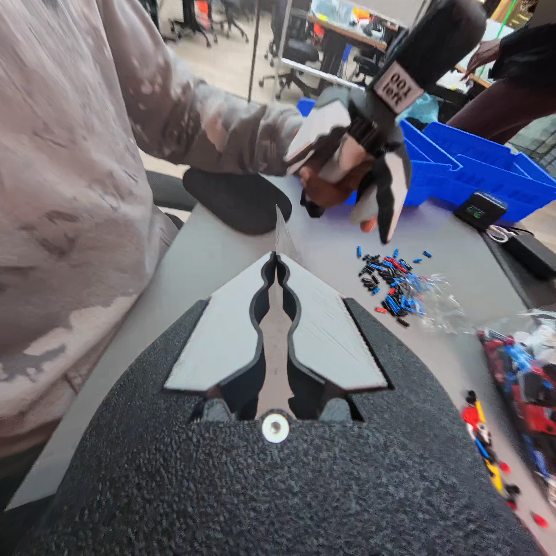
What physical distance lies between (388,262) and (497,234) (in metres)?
0.37

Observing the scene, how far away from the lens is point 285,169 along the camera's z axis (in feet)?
1.13

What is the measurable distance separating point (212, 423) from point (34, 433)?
254 mm

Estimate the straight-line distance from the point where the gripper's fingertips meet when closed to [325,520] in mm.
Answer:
126

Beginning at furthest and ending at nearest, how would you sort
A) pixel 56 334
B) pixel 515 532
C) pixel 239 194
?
pixel 239 194 > pixel 56 334 > pixel 515 532

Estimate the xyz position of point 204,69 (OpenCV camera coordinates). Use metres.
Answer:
(-0.905, -2.585, 2.886)

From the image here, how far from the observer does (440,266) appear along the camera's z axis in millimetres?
415

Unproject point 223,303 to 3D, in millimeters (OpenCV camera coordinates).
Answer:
(-22, 10, 94)

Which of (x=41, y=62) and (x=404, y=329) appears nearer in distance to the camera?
(x=41, y=62)

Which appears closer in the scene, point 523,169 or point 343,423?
point 343,423

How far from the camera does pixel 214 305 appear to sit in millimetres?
93

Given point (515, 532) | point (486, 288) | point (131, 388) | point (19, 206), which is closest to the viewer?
point (515, 532)

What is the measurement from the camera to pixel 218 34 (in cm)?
407.9

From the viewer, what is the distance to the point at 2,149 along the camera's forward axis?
0.443 feet

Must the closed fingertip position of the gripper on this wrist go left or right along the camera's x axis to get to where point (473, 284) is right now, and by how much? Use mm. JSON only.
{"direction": "right", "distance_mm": 340}

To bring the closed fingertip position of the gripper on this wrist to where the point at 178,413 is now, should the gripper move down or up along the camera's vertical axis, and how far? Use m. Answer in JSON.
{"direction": "down", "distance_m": 0.048}

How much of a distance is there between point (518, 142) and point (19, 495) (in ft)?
22.44

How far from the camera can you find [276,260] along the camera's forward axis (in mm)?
128

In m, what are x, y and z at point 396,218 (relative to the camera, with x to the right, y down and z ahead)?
(0.095, -0.048, 0.189)

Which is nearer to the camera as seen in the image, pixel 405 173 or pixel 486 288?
pixel 405 173

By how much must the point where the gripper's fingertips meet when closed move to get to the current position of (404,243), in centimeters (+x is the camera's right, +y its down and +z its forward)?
(23.5, -4.9, 28.0)

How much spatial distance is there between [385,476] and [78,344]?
24.2 centimetres

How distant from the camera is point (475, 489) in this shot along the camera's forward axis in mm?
46

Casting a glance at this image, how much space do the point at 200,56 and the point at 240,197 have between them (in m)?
4.07

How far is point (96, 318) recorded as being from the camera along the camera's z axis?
0.21m

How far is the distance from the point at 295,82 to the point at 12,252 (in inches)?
142.42

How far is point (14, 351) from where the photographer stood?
171 millimetres
